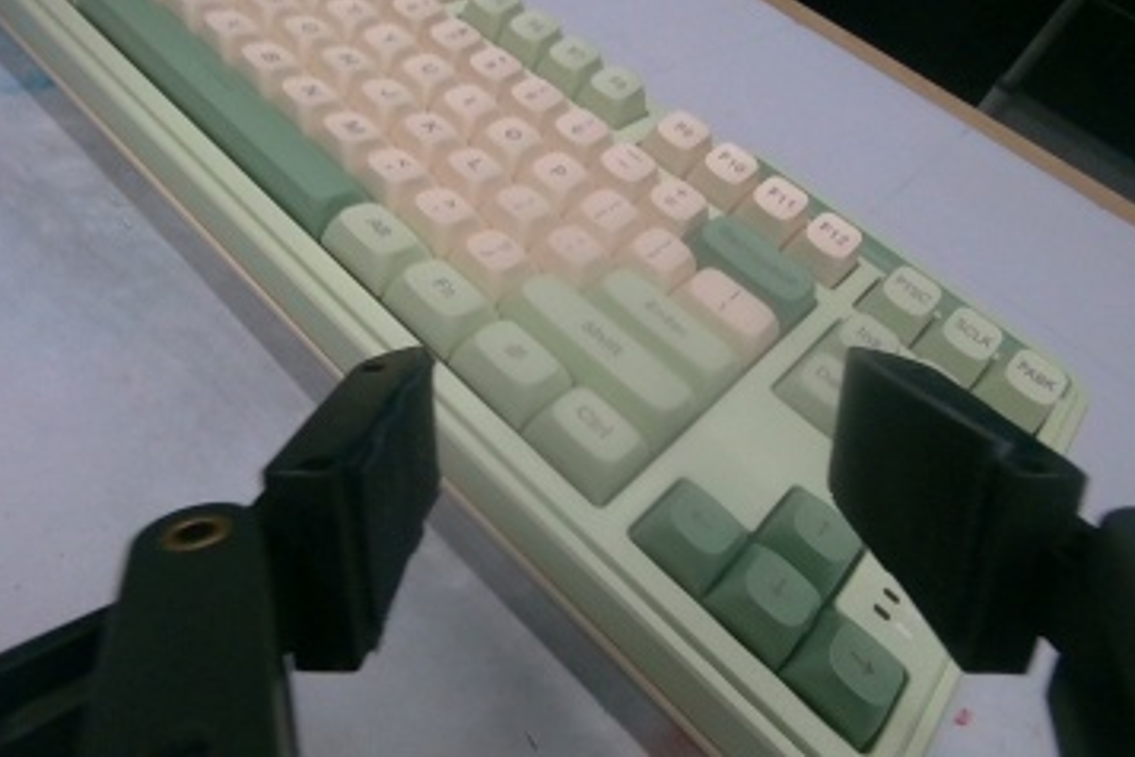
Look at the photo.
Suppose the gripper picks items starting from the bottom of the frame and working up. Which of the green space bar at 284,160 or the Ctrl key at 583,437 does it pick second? the green space bar
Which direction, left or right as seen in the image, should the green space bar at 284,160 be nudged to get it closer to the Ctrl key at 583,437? right
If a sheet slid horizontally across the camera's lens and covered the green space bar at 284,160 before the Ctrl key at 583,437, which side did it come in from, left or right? left
